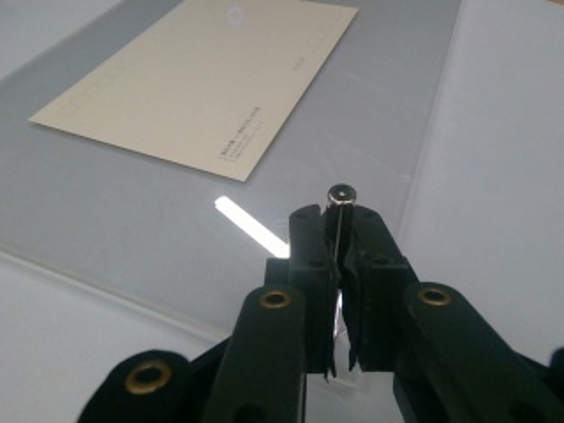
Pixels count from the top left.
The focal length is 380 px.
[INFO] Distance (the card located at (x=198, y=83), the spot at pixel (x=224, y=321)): 15 cm
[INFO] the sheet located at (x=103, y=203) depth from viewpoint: 18 cm
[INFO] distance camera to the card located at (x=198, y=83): 23 cm
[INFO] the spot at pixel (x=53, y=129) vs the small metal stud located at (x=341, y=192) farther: The spot at pixel (x=53, y=129)
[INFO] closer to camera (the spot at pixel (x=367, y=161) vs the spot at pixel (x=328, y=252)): The spot at pixel (x=328, y=252)
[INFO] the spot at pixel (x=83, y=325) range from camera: 14 cm
